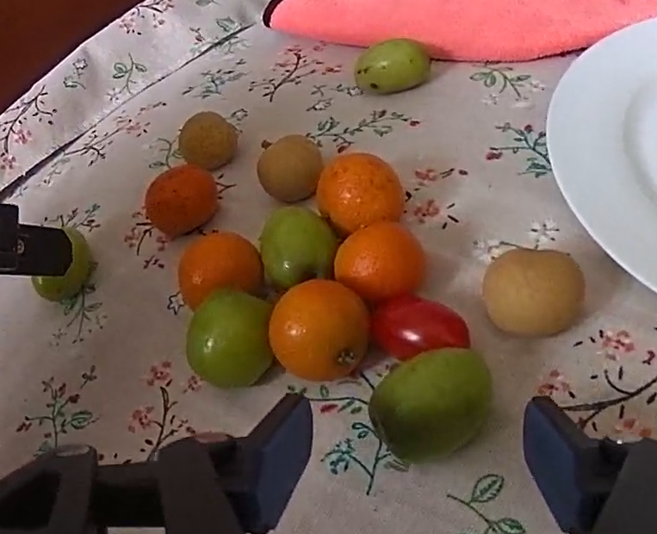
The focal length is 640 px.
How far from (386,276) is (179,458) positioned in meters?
0.120

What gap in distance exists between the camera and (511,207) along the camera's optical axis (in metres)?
0.230

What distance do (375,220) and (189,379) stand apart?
87 mm

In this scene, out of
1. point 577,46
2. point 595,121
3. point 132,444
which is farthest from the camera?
point 577,46

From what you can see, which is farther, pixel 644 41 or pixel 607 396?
pixel 644 41

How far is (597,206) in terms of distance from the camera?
201 millimetres

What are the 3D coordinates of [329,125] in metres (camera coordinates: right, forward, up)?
(0.000, 0.302, 0.067)

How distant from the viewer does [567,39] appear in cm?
28.3

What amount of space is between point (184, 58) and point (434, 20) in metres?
0.183

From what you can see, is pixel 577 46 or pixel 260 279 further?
pixel 577 46

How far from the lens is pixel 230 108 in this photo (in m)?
0.338

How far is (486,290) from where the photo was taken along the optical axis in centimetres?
19.0

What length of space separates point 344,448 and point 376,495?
0.74 inches

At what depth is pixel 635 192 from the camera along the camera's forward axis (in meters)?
0.205

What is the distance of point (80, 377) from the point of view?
0.792 ft

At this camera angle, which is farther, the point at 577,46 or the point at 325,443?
the point at 577,46

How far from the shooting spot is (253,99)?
0.337 m

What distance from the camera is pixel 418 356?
0.572 ft

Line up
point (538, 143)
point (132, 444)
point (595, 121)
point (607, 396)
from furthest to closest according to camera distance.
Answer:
point (538, 143) > point (595, 121) > point (132, 444) > point (607, 396)

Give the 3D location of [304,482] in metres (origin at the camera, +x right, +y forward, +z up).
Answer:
(-0.008, 0.183, -0.064)

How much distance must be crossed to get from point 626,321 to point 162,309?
173mm

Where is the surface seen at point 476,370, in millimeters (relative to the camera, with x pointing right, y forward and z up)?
(39, 167, -28)

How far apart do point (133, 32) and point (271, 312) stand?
0.288m
